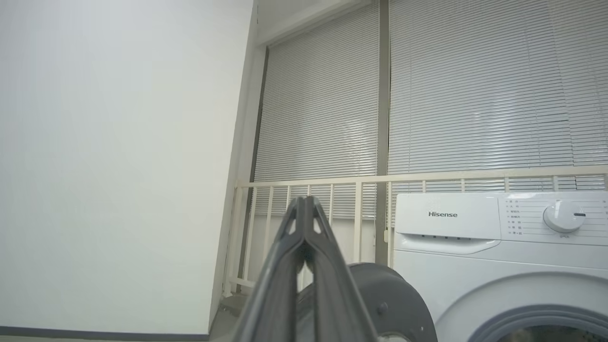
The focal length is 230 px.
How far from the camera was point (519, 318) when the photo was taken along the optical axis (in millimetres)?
393

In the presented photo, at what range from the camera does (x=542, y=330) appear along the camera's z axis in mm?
383

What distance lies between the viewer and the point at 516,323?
0.395 metres

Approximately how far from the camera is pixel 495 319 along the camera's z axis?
16.23 inches

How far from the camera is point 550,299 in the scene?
375 mm

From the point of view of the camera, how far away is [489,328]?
16.26 inches
